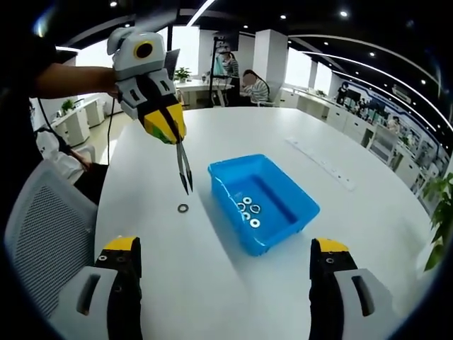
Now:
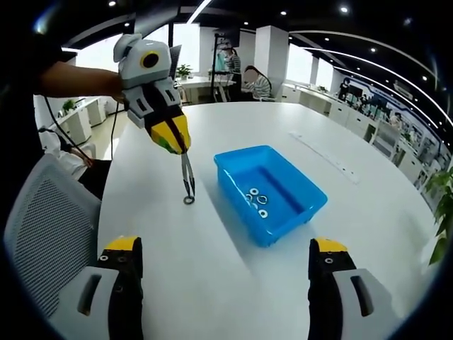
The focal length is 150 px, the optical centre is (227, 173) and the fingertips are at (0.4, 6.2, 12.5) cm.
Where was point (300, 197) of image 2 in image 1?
[293, 206]
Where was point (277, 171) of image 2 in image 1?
[271, 180]
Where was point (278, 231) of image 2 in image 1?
[270, 240]
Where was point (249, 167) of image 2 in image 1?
[243, 176]
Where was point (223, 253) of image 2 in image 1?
[215, 261]
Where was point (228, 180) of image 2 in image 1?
[221, 190]
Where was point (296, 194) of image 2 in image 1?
[290, 203]
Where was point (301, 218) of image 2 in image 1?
[293, 227]
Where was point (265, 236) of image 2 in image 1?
[257, 245]
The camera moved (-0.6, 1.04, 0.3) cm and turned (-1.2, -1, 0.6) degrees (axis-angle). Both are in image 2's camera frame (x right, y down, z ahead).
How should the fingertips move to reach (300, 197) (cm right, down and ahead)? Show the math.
Match in image 1: (293, 206)
Lens distortion: small
Corrected for the turn = (293, 206) rotated by (1.2, 1, -0.6) degrees = (296, 202)
Shift in y = 202 - 197 = 5 px, too small to triangulate
Depth by eye ≈ 23.7 cm
Right of the camera ≈ 12.7 cm
Down from the camera ≈ 4.2 cm
Offset = (right, down, depth) - fingertips = (12.7, 4.2, 23.7) - (0.4, 6.2, 12.5) = (12.3, -2.0, 11.2) cm
Is that point where the fingertips would close? no
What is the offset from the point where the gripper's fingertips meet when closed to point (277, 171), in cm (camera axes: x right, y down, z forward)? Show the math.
Match in image 1: (271, 180)
Lens distortion: small
Corrected for the turn = (271, 180) rotated by (1.2, 1, -0.6) degrees = (274, 176)
Shift in y = 176 - 171 = 5 px, too small to triangulate
Depth by eye ≈ 28.1 cm
Right of the camera ≈ 9.8 cm
Down from the camera ≈ -0.4 cm
Offset = (right, down, depth) - fingertips = (9.8, -0.4, 28.1) - (0.4, 6.2, 12.5) = (9.4, -6.6, 15.6) cm
Is that point where the fingertips would close? no
